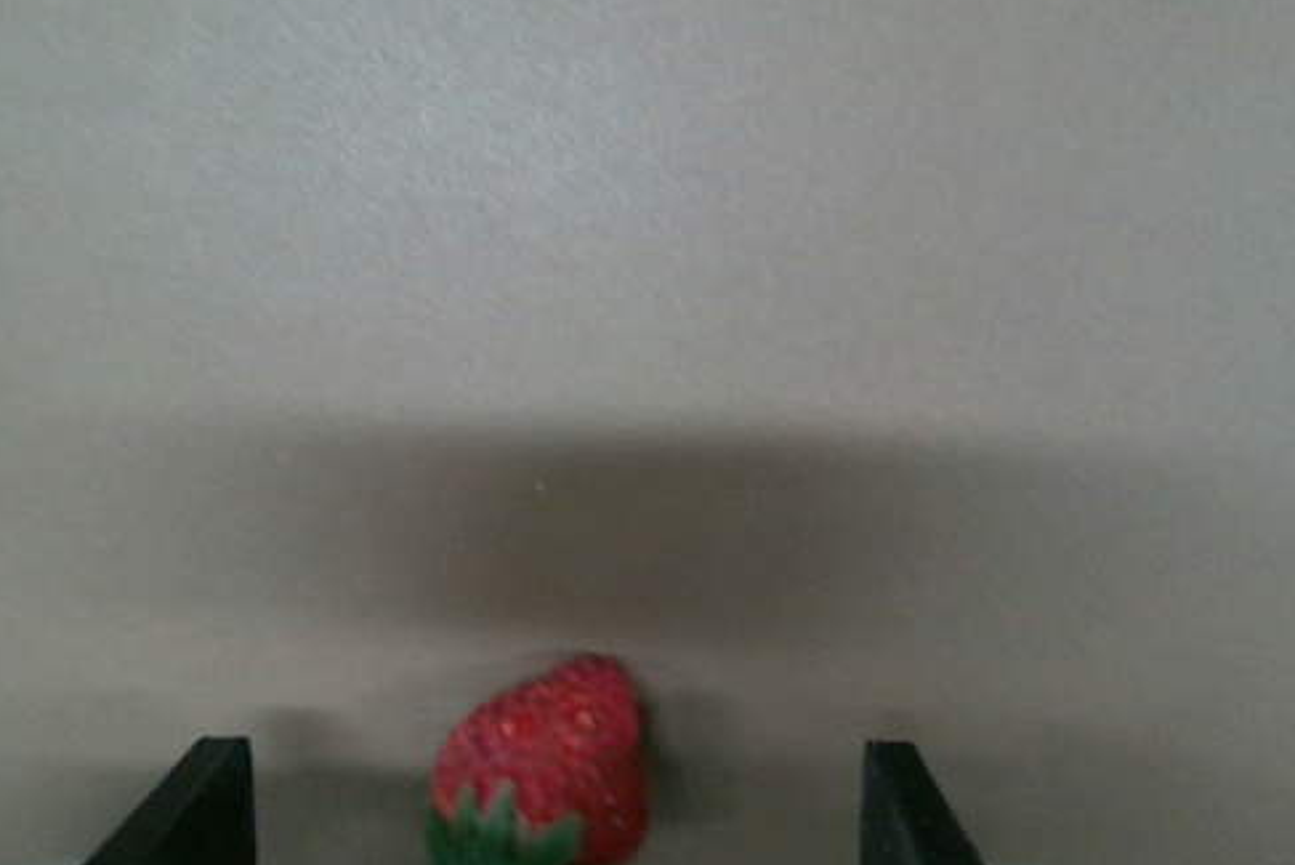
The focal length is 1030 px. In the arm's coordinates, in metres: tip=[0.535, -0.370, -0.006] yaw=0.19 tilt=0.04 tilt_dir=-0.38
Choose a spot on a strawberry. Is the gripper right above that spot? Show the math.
Strawberry: pixel (538, 821)
Spot straight below the gripper: (560, 763)
Error right in the picture ≈ -0.003 m
Error up in the picture ≈ 0.003 m
Picture right, in the arm's axes = (cos(yaw), sin(yaw)) = (cos(0.19), sin(0.19)) = (0.982, 0.189)
Picture up, in the arm's axes = (-sin(yaw), cos(yaw)) = (-0.189, 0.982)
Move = error right × picture right + error up × picture up = -0.003 × (0.982, 0.189) + 0.003 × (-0.189, 0.982) = (-0.004, 0.002) m
New position = tip + move = (0.535, -0.370) + (-0.004, 0.002) = (0.531, -0.368) m
Length of the move = √((-0.004)² + 0.002²) = 0.004 m
Lined up (within 0.02 m)? 0.004 < 0.02, so yes
